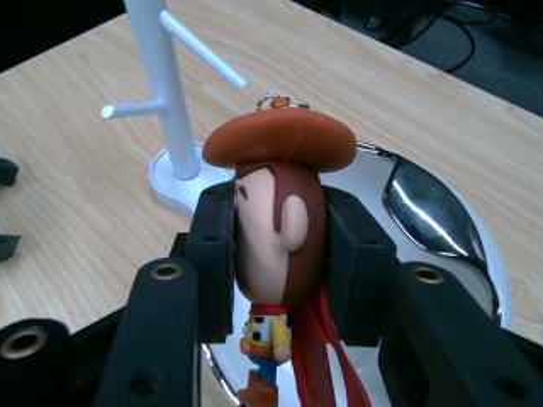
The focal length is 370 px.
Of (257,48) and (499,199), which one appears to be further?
(257,48)

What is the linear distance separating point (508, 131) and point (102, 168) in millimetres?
344

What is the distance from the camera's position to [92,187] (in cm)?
29.1

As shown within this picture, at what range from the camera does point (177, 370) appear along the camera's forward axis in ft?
0.156

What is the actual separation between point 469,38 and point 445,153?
143.3 cm

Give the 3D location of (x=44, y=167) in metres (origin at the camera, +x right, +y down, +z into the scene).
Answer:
(-0.195, -0.031, 0.304)

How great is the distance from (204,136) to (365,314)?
270mm

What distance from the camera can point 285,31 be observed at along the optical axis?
40.9 centimetres

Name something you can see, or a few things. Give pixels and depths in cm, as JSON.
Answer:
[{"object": "white peg stand", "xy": [167, 94], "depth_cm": 21.4}, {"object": "brown-hatted cowboy figurine keychain", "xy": [277, 221], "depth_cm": 8.4}, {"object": "shiny metal bowl", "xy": [428, 211], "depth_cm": 13.6}]

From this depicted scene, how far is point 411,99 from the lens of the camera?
1.137ft

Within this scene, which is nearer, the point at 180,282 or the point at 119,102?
the point at 180,282

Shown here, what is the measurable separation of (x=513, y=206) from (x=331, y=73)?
195mm

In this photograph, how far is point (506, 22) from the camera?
1521mm

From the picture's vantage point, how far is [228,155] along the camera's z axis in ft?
0.293

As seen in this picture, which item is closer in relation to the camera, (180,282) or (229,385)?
(180,282)

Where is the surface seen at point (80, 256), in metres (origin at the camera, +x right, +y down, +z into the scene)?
(-0.138, 0.039, 0.256)

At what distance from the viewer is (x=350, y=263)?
75mm

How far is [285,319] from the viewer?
0.084 meters
